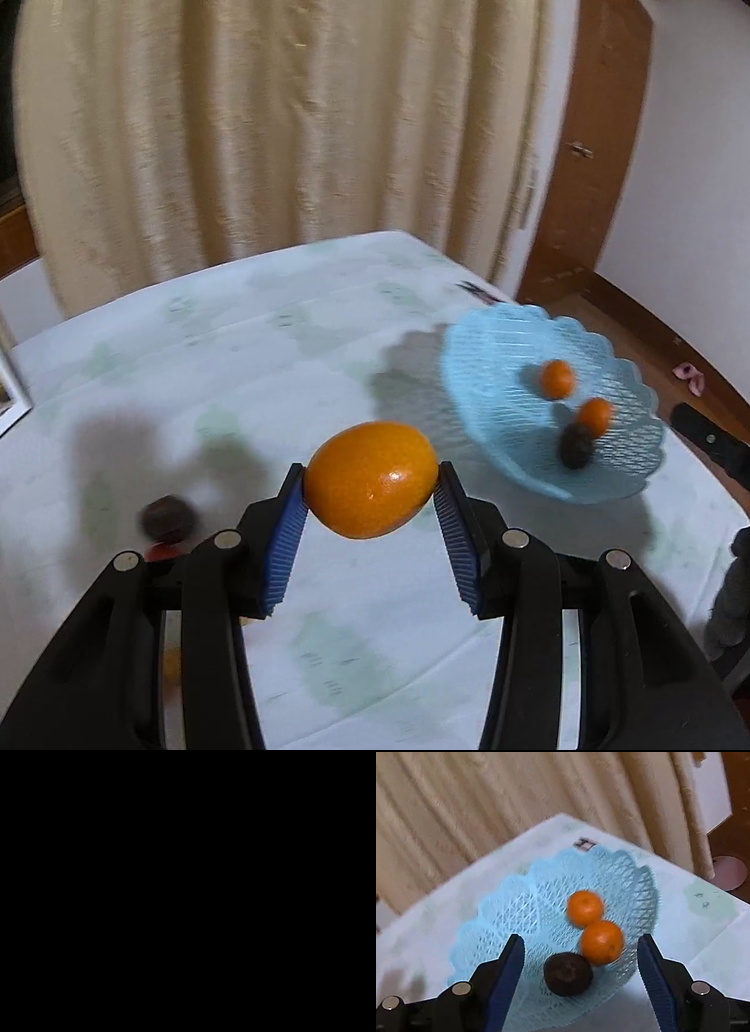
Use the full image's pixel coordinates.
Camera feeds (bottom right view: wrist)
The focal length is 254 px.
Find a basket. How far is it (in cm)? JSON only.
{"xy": [507, 903], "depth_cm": 31.5}
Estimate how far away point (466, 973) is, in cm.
23.9
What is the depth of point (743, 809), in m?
1.43
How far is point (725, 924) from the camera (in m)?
0.20
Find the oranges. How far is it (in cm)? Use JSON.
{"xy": [601, 940], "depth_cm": 21.1}
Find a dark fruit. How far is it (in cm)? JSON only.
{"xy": [568, 973], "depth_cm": 20.4}
